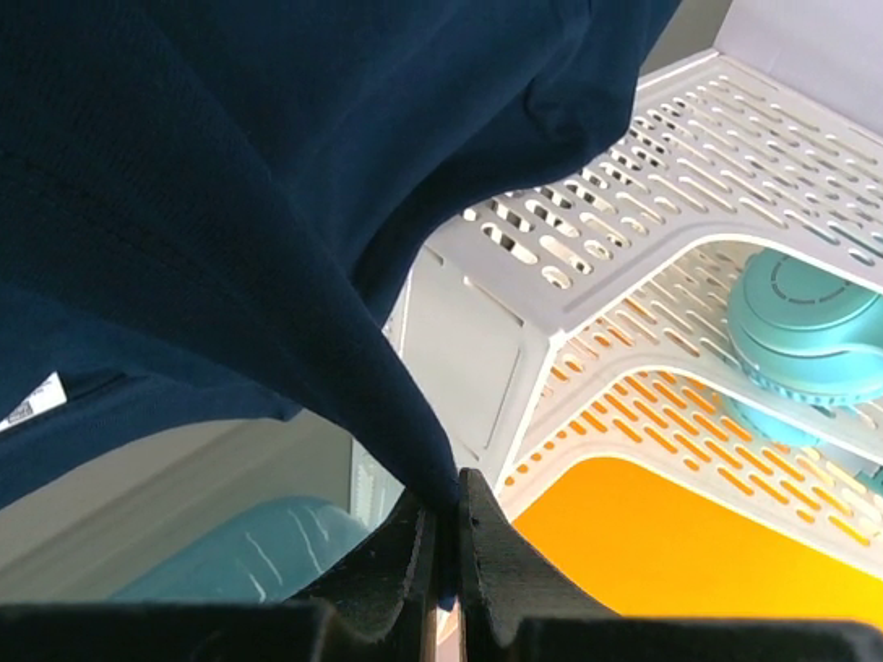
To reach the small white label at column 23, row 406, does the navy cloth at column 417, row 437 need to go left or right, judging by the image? Left
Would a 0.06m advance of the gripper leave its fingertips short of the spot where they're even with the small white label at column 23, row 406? No
